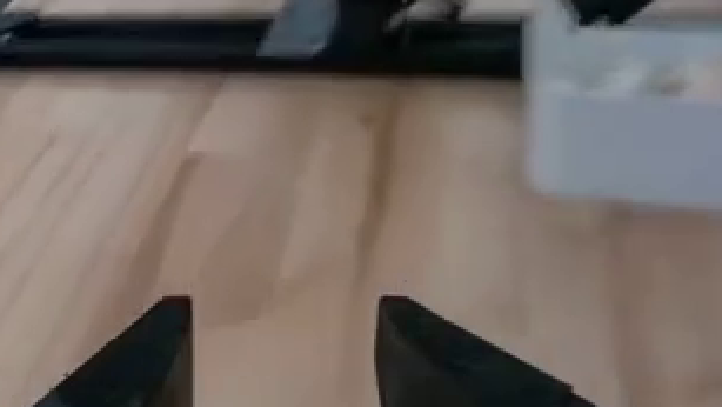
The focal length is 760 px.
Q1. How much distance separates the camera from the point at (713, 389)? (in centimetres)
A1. 39 cm.

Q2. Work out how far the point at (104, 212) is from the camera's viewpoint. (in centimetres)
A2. 49 cm.

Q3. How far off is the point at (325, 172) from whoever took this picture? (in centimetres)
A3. 52 cm.

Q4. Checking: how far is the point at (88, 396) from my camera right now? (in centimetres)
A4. 7 cm.

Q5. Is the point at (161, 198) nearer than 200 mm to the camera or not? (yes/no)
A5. No.

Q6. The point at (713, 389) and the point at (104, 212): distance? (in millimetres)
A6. 360 mm.

